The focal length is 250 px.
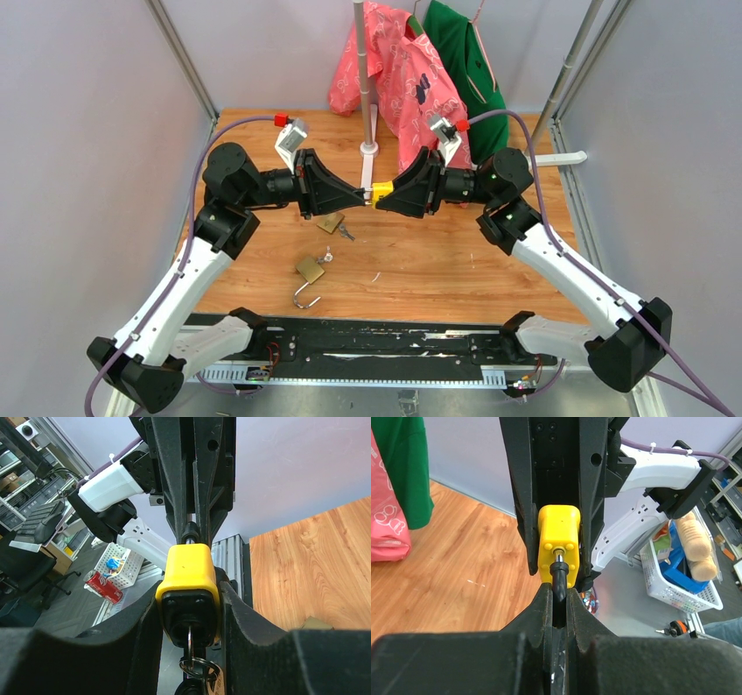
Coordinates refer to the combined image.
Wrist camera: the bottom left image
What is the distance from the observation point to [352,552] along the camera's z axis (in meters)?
0.551

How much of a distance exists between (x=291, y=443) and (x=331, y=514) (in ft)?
0.743

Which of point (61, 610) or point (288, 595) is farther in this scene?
point (61, 610)

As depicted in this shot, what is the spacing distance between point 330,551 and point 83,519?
0.566 m

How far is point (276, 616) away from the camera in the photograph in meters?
0.548

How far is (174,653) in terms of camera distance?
635 mm

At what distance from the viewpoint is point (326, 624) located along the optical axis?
46.6 centimetres

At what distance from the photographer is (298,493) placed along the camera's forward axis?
0.710 meters

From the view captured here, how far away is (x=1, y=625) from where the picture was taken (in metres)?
3.249

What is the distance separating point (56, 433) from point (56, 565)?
3.523m

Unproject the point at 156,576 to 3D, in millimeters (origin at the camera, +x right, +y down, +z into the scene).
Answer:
(-106, 74, 937)

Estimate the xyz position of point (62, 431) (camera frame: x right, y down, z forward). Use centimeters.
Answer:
(-33.2, -34.0, 69.7)

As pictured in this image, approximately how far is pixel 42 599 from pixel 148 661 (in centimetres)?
401.0

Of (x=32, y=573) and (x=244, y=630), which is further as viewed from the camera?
(x=32, y=573)

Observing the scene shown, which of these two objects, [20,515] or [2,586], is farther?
[2,586]

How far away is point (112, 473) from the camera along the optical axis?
1.264 feet

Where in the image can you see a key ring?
(195, 668)

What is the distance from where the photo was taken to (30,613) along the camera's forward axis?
334.7 cm
